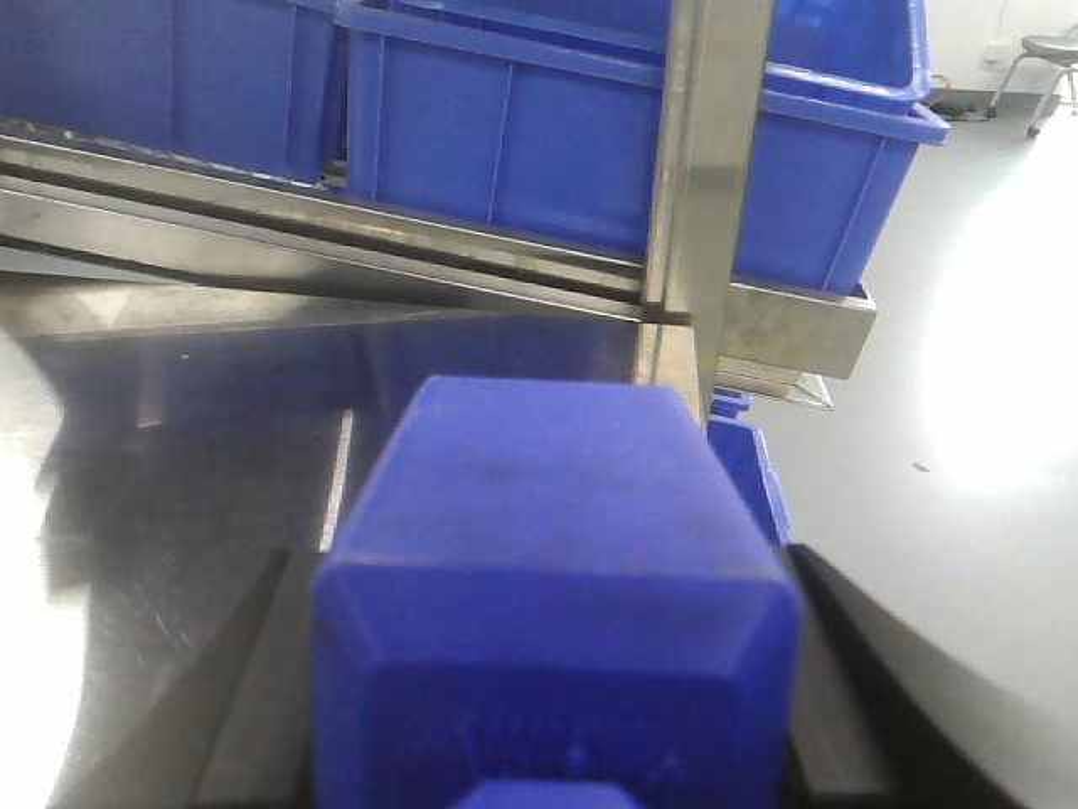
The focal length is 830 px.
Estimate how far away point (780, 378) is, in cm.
73.0
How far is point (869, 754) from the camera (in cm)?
7.8
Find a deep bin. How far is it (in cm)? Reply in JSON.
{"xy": [226, 83], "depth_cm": 72.0}
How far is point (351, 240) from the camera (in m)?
0.69
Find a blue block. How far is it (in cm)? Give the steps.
Pixel: (556, 599)
Edges: (315, 593), (795, 593)
Apparent size = 795 - 315 = 480 px
Actual size ≈ 4.2 cm
Depth = focal length * actual size / apparent size = 830 * 4.2 / 480 = 7.3 cm
